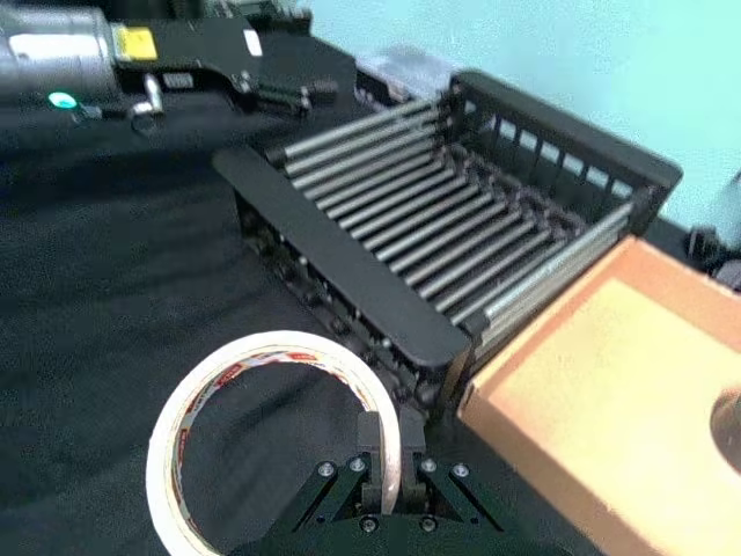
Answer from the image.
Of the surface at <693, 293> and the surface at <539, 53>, the surface at <539, 53> is higher.
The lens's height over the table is 25.7 cm.
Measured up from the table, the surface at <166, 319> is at 0.0 cm.
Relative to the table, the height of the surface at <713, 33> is 15.5 cm.
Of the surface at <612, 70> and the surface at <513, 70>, the surface at <513, 70> is lower.
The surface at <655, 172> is 8.9 cm above the table.
